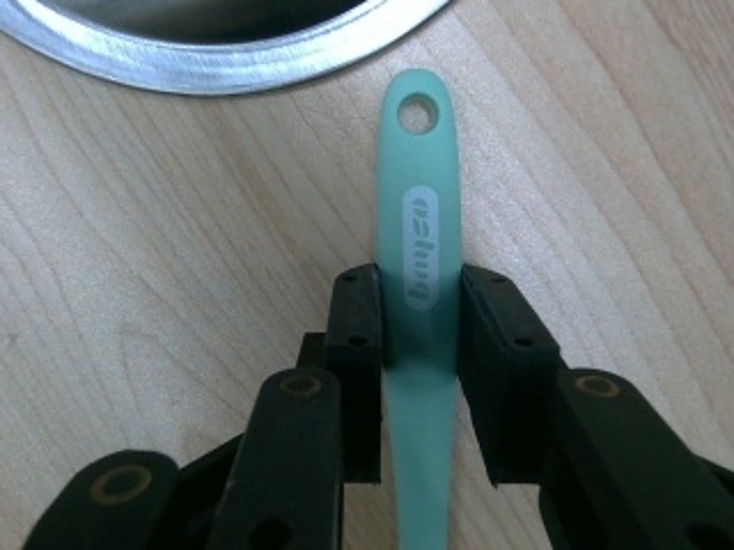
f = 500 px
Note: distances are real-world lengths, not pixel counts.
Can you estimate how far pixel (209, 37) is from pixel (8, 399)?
94 mm
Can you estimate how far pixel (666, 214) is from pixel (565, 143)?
27 mm
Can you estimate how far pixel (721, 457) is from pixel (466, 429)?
66 mm
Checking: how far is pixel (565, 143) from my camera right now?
103 mm
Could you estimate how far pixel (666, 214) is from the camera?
104 mm
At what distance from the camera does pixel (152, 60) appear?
100 mm
